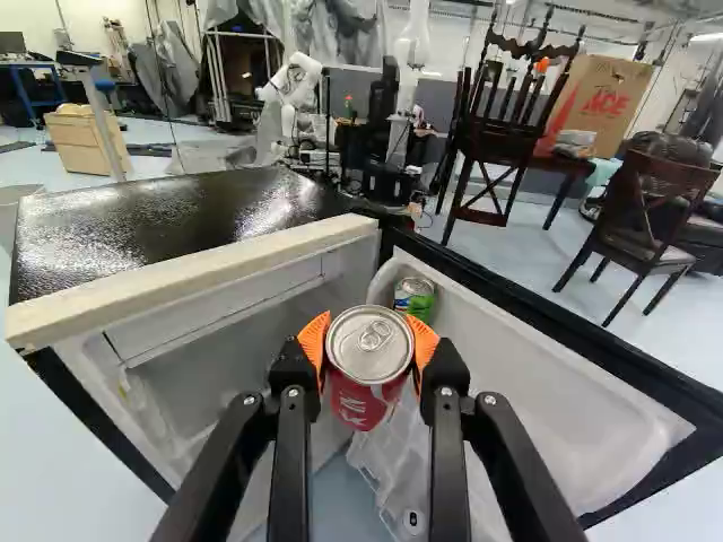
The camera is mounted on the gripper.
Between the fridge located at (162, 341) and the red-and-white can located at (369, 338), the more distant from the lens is the fridge.
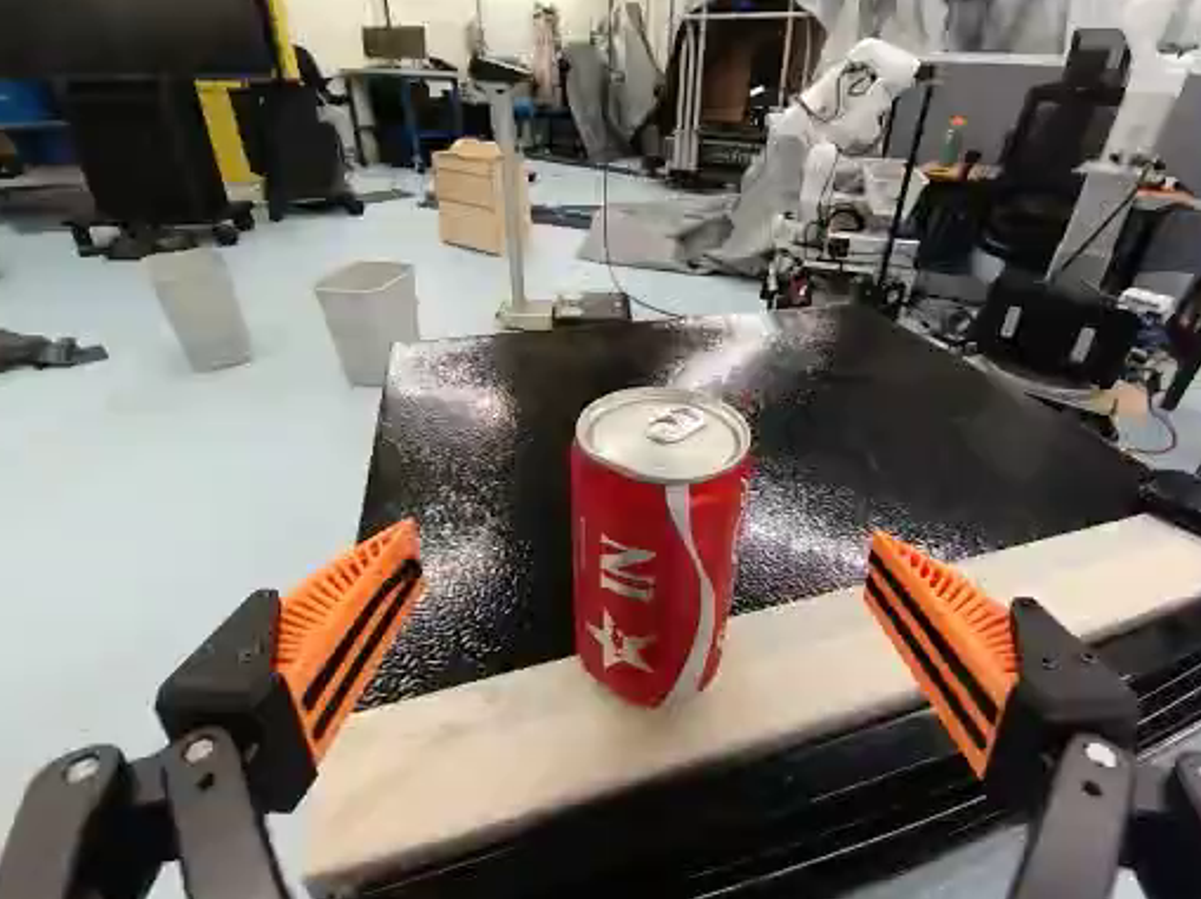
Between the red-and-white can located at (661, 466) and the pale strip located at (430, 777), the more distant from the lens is the pale strip.
